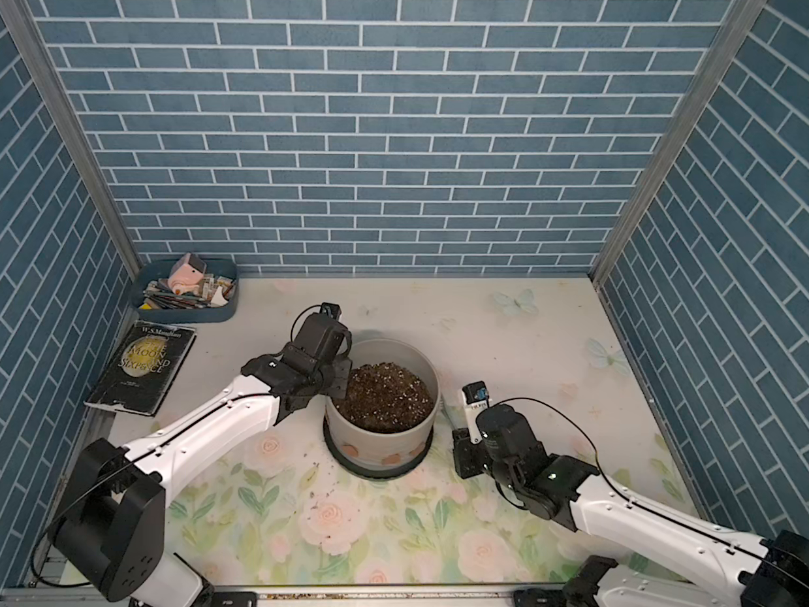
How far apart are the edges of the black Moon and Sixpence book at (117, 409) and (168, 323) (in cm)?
21.9
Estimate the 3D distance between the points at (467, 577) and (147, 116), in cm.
102.5
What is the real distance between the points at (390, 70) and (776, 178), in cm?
64.9
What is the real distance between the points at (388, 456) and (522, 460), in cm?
25.2
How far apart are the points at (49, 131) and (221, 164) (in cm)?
31.7
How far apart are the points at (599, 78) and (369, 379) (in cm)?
70.4
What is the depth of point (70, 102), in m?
0.92
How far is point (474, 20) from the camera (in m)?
0.81
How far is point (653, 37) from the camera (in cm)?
83.8
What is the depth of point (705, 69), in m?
0.86
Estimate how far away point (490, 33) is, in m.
0.83
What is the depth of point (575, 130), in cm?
97.1
